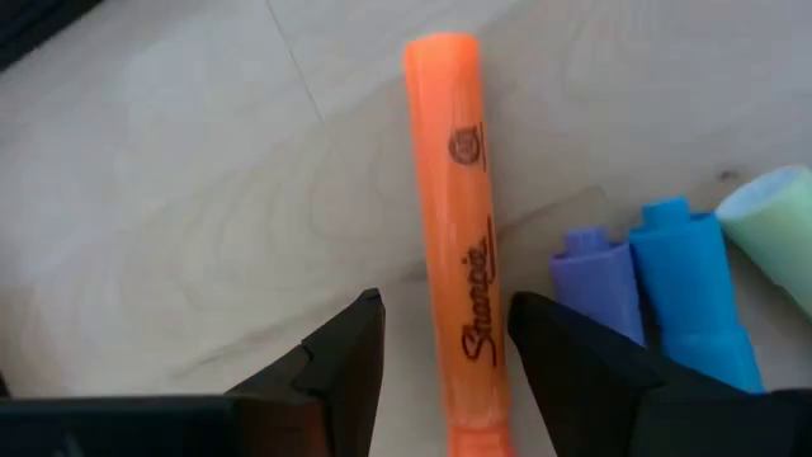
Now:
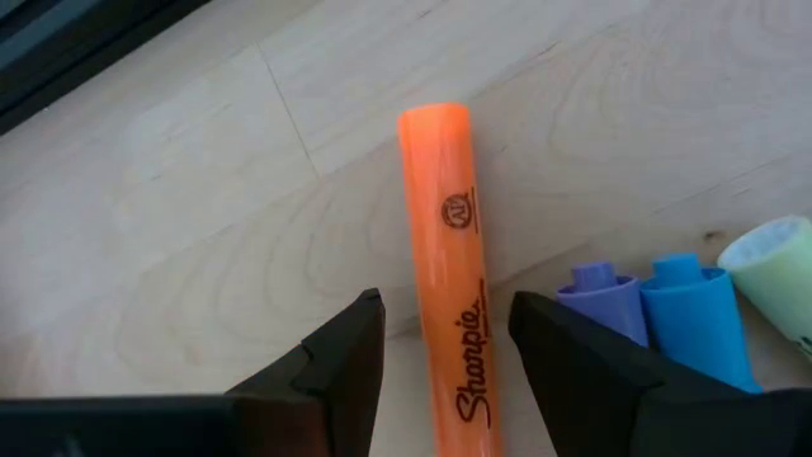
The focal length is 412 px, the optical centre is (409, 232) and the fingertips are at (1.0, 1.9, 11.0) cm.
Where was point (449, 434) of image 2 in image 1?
[454, 374]
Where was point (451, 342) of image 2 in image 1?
[457, 282]
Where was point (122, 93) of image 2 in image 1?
[116, 31]
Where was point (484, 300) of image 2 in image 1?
[491, 239]
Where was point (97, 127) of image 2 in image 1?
[91, 68]
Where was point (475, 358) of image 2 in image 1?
[481, 297]
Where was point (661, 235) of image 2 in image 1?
[673, 176]
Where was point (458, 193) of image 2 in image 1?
[466, 128]
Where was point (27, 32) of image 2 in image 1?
out of view
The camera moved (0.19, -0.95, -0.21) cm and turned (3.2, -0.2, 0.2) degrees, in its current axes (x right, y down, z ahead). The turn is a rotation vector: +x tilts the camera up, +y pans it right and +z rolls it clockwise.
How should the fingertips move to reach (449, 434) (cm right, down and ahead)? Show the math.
Match in image 1: (454, 374)
Lens distortion: small
Without the rotation = (454, 374) rotated by (-3.2, 0.2, -0.2) degrees = (457, 400)
Disparity in y = 400 - 434 = -34 px
Pixels from centre = 400 - 232 = 168 px
Depth = (focal length * move down - pixels from centre * move ahead) / disparity = (412 * (-0.95) - 168 * (-0.21)) / (-34) = (-391.4 - (-35.28)) / (-34) = -356.12 / (-34) = 10.5 cm
Right of the camera = (x - centre x) * depth / focal length = (449 - 409) * 10.5 / 412 = 1.0 cm
Down from the camera = (y - centre y) * depth / focal length = (434 - 232) * 10.5 / 412 = 5.1 cm
Offset = (right, down, depth) - fingertips = (1.0, 5.1, 10.5) - (1.0, 1.9, 11.0) = (0.0, 3.2, -0.5) cm
Is that point where the fingertips would close? no
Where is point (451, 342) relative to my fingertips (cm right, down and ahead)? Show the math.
Match in image 1: (457, 282)
Lens distortion: small
Without the rotation = (457, 282) rotated by (-3.2, 0.2, -0.2) degrees = (459, 305)
Disparity in y = 305 - 342 = -37 px
Pixels from centre = 305 - 232 = 73 px
Depth = (focal length * move down - pixels from centre * move ahead) / disparity = (412 * (-0.95) - 73 * (-0.21)) / (-37) = (-391.4 - (-15.33)) / (-37) = -376.07 / (-37) = 10.2 cm
Right of the camera = (x - centre x) * depth / focal length = (451 - 409) * 10.2 / 412 = 1.0 cm
Down from the camera = (y - centre y) * depth / focal length = (342 - 232) * 10.2 / 412 = 2.7 cm
Offset = (right, down, depth) - fingertips = (1.0, 2.7, 10.2) - (1.0, 1.9, 11.0) = (0.0, 0.8, -0.8) cm
Is that point where the fingertips would close? yes
